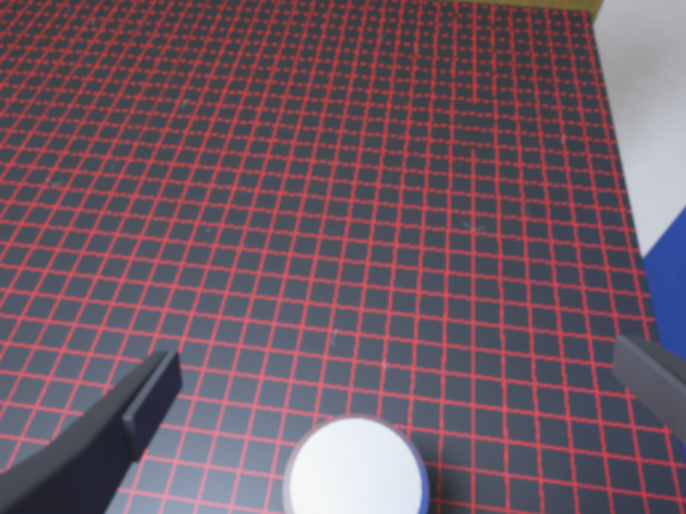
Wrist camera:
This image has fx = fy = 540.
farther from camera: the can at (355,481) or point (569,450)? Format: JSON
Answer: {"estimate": "point (569,450)"}
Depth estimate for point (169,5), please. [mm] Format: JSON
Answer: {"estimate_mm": 668}
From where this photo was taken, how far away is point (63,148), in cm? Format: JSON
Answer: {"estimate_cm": 53.0}
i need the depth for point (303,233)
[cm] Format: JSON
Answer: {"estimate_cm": 47.1}
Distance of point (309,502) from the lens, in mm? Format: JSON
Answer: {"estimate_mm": 238}
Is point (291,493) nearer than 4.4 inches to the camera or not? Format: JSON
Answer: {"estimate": false}
